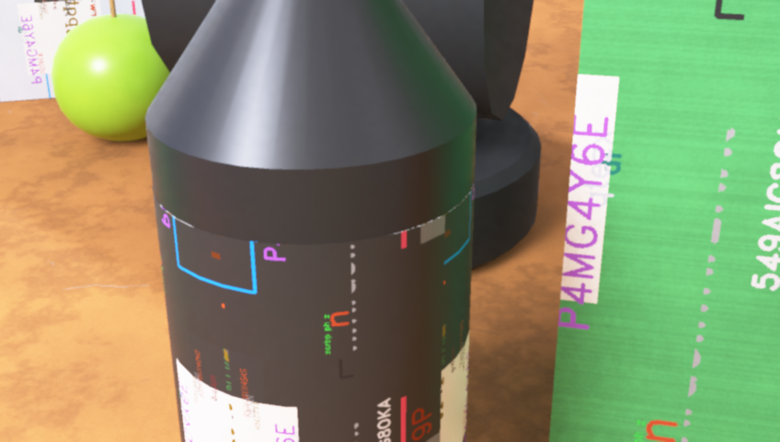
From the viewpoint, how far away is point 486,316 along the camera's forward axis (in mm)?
341

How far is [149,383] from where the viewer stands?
1.004 ft

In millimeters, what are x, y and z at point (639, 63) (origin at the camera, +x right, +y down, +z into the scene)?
(53, -34, 218)

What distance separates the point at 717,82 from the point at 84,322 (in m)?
0.219

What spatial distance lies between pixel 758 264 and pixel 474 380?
103 millimetres

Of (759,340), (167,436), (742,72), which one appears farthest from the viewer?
(167,436)

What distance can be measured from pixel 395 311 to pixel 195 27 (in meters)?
0.181

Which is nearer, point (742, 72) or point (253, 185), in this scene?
point (253, 185)

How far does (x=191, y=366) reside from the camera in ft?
0.702

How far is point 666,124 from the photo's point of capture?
0.729ft

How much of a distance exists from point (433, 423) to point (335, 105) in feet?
0.249

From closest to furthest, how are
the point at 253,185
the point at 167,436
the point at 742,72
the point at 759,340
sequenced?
the point at 253,185, the point at 742,72, the point at 759,340, the point at 167,436

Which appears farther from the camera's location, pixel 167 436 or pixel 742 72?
pixel 167 436

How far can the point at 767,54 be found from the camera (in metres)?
0.211

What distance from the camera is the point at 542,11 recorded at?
71.4cm

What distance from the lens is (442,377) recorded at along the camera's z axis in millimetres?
218

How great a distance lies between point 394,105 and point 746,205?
0.289 feet

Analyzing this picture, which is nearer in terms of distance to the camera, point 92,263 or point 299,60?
point 299,60

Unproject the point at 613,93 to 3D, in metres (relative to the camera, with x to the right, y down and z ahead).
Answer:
(0.049, -0.028, 0.222)

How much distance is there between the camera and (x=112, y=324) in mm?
337

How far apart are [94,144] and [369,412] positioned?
31.8cm

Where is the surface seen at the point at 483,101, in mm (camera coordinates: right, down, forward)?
(31, -40, 342)

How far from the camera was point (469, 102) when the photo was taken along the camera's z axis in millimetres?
209
